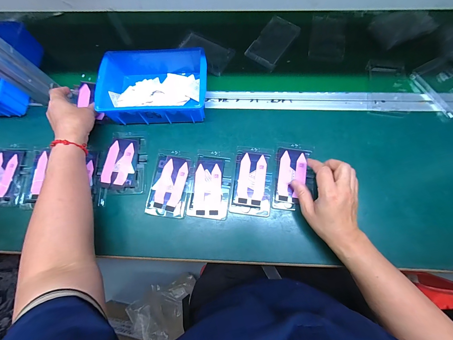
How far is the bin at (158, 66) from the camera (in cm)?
42.3
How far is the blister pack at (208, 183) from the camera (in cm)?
39.3
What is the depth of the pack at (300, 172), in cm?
38.9
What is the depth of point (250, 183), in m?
0.387
